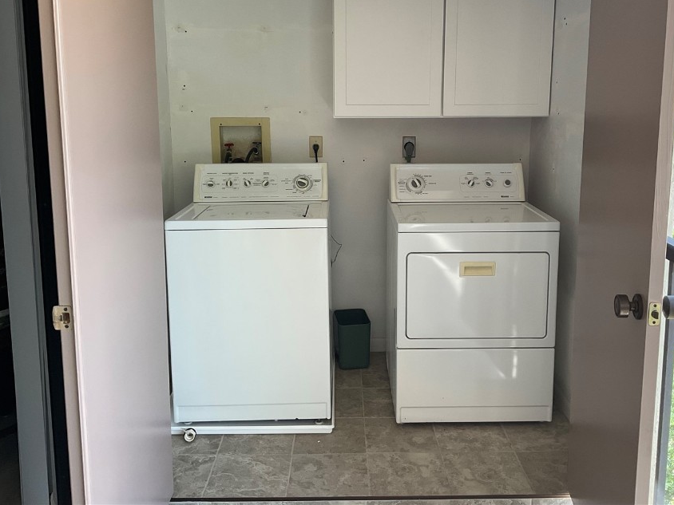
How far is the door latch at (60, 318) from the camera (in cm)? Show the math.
Opposite edges: (62, 305), (62, 331)
Real size ≈ 6.2 cm
Apparent size = 331 - 305 = 26 px
Focal length ≈ 680 px
Distance = focal length × real size / apparent size = 680 × 6.2 / 26 = 162.2 cm
